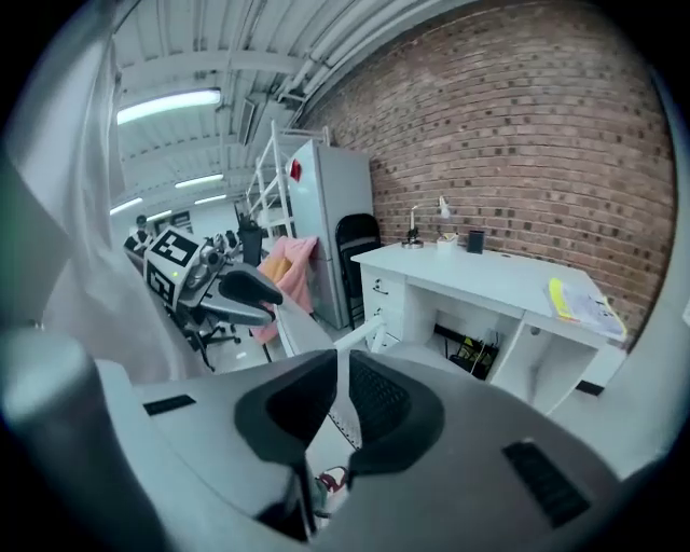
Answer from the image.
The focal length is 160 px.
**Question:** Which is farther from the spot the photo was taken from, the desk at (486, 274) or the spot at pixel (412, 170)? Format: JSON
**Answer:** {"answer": "spot at pixel (412, 170)"}

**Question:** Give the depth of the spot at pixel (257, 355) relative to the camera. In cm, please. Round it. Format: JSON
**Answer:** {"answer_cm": 124}

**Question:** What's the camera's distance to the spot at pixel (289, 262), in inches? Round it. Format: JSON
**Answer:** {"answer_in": 49}

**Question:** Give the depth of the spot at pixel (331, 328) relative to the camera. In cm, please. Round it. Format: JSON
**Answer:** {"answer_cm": 150}

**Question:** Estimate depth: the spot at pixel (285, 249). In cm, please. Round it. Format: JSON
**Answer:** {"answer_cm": 150}

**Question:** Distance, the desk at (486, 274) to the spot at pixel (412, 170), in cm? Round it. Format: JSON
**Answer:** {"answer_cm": 91}

